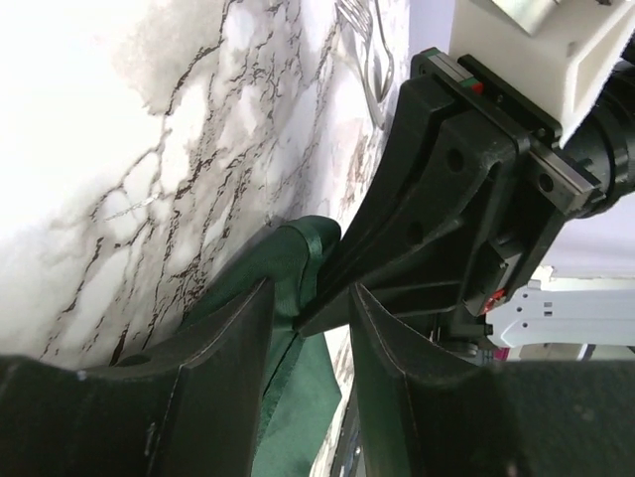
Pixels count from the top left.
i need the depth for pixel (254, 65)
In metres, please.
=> 0.140 metres.
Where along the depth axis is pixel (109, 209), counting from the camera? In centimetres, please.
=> 8.6 centimetres.
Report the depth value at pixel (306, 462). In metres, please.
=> 0.226 metres.
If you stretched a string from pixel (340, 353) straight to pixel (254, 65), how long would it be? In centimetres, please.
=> 24.9 centimetres.
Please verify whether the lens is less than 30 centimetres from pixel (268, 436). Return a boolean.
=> True
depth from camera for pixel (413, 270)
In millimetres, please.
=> 174 millimetres.
